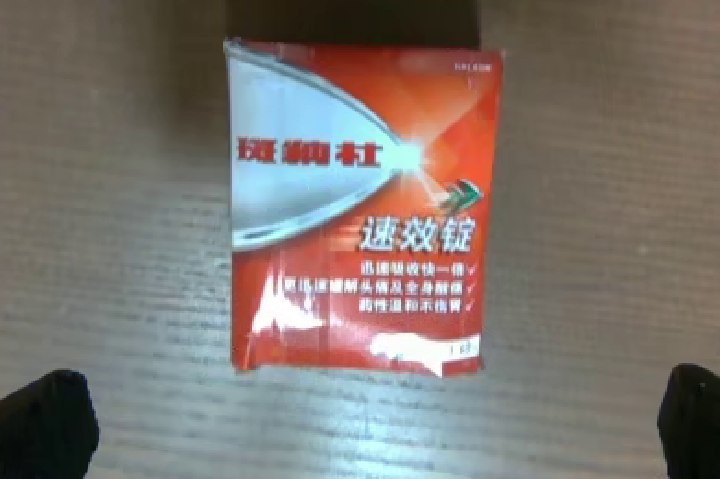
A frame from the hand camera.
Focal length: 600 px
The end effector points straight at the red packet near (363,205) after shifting 0.1 centimetres to the right and 0.2 centimetres up.
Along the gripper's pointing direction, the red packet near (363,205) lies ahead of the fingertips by 6.2 centimetres.
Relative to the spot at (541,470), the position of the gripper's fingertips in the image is higher.
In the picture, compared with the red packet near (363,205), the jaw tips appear lower.
